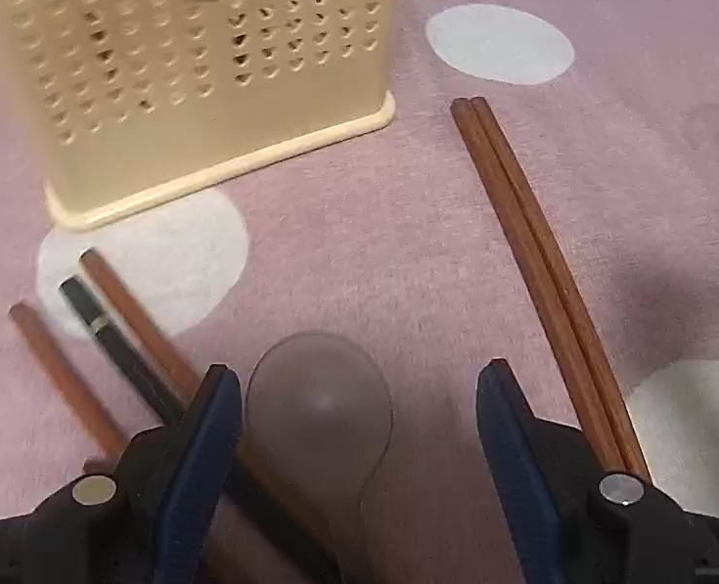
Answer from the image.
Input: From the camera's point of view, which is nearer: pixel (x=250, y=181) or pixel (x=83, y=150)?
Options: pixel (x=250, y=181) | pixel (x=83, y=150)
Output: pixel (x=83, y=150)
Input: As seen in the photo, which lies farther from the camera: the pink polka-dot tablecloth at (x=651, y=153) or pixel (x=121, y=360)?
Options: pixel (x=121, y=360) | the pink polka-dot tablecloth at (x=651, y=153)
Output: the pink polka-dot tablecloth at (x=651, y=153)
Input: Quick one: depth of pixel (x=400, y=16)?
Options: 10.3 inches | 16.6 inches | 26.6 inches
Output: 10.3 inches
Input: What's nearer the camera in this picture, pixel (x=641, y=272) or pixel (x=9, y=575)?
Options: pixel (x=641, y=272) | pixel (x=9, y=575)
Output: pixel (x=9, y=575)
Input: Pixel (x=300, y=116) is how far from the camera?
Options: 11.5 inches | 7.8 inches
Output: 7.8 inches
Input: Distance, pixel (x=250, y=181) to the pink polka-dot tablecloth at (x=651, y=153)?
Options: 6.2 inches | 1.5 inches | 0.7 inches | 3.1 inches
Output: 6.2 inches
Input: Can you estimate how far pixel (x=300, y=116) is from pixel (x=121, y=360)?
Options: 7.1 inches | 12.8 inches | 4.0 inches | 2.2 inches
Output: 4.0 inches
